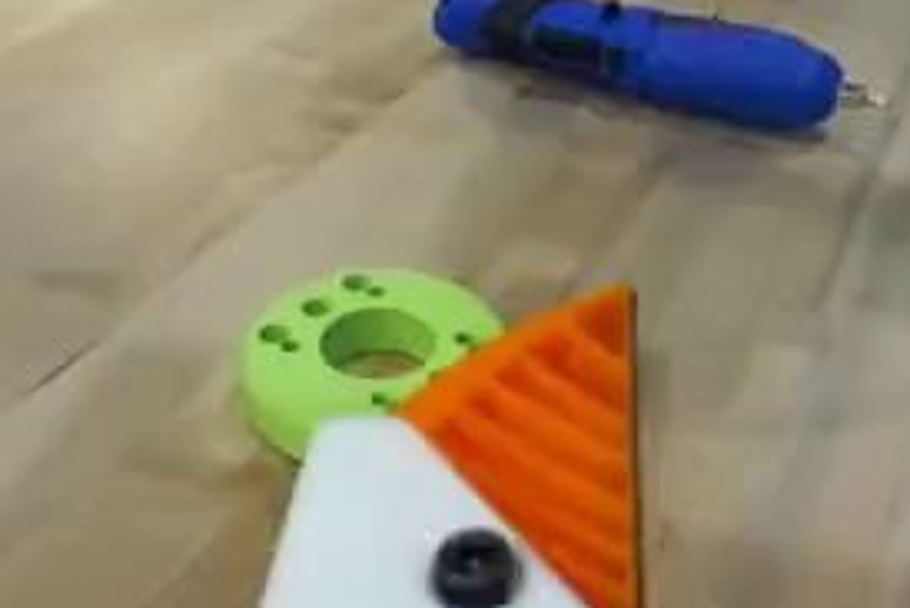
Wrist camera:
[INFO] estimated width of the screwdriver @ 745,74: 4.3 centimeters
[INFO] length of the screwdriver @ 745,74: 23.2 centimeters
